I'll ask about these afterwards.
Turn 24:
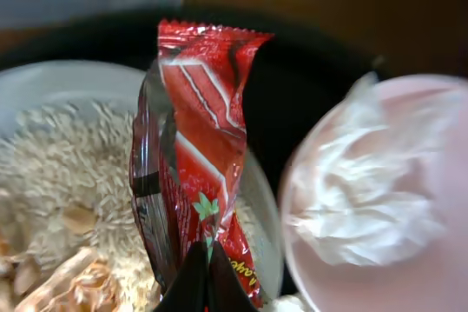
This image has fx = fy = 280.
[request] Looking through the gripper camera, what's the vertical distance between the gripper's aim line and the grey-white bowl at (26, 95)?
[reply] Up: 1.6 in.
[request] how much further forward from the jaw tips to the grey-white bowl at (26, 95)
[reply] 2.2 in.
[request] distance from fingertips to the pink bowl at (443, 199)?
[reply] 5.1 in.
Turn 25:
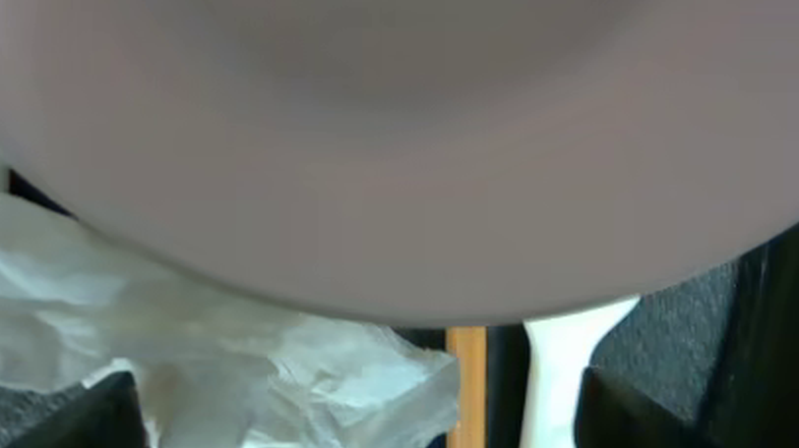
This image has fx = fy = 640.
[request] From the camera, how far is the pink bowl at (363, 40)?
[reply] 4.3 in.
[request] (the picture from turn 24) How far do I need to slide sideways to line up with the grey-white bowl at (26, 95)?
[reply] Left: 3.3 in.
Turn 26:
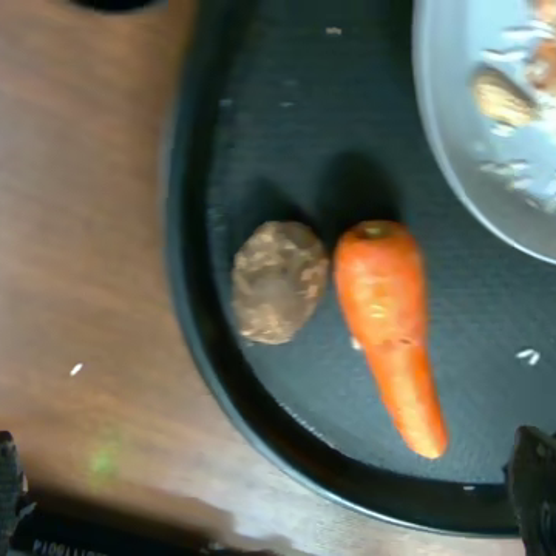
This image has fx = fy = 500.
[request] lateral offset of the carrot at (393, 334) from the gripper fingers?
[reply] Right: 1.9 in.
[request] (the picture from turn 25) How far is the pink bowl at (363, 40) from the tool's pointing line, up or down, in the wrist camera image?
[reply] Up: 1.8 in.
